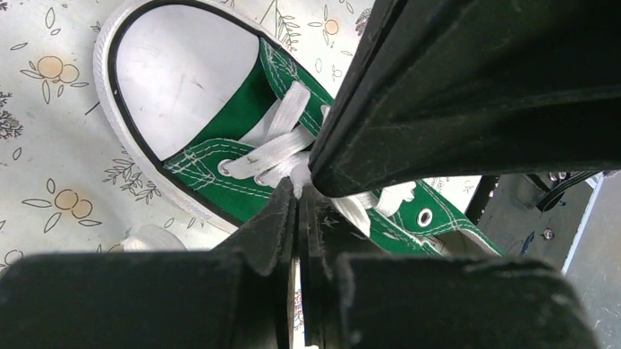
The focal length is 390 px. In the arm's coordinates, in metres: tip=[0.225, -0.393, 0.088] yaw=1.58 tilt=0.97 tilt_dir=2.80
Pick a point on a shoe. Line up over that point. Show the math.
Shoe: at (214, 103)
Going straight down, the gripper lands at: (246, 173)
Gap right in the image ≈ -0.029 m
Gap up in the image ≈ 0.033 m
Image right, in the arm's axes = (cos(yaw), sin(yaw)) = (cos(1.58), sin(1.58)) = (-0.009, 1.000)
Image up, in the arm's axes = (-sin(yaw), cos(yaw)) = (-1.000, -0.009)
Move = gap right * image right + gap up * image up = -0.029 * (-0.009, 1.000) + 0.033 * (-1.000, -0.009) = (-0.033, -0.029) m
Target = tip + move = (0.225, -0.393) + (-0.033, -0.029) = (0.192, -0.422) m
Distance to move = sqrt((-0.033)^2 + (-0.029)^2) = 0.044 m
Lined up to begin with (within 0.02 m)? 0.044 >= 0.02, so no
